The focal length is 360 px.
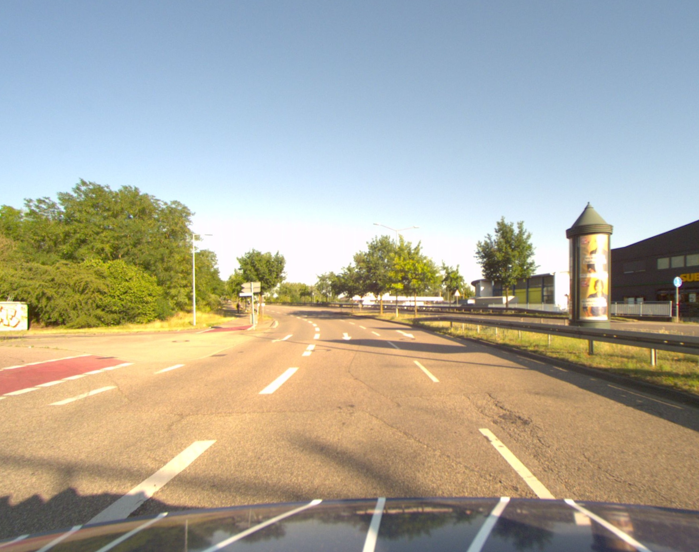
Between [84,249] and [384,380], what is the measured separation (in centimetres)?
4227

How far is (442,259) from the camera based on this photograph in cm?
4940

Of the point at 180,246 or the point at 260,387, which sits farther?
the point at 180,246

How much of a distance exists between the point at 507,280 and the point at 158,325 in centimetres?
3257

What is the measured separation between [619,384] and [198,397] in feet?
26.3

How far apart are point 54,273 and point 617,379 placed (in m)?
36.0

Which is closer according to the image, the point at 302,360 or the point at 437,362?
the point at 437,362

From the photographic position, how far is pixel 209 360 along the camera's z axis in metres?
12.7

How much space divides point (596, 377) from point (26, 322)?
35.7 meters

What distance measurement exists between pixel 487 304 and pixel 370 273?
15.6 meters

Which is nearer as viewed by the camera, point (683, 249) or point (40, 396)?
point (40, 396)

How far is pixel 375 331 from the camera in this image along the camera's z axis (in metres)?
22.6

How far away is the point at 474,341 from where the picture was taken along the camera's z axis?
14.2 metres

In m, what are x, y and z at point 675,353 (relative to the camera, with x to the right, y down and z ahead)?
(5.66, 1.32, 5.70)

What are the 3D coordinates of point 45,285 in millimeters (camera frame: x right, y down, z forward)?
(-21522, 842, 28393)

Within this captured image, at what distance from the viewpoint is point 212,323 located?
35958mm

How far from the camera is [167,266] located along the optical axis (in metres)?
39.8

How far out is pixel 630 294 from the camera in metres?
33.7

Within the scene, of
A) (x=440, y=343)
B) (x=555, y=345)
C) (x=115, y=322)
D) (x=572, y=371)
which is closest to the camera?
(x=572, y=371)

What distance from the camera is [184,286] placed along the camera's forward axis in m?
45.2

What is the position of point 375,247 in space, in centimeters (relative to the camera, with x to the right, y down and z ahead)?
(357, -344, 4593)

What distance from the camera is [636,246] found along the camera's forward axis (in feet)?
110

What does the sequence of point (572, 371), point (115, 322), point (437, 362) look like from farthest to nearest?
point (115, 322) > point (437, 362) > point (572, 371)
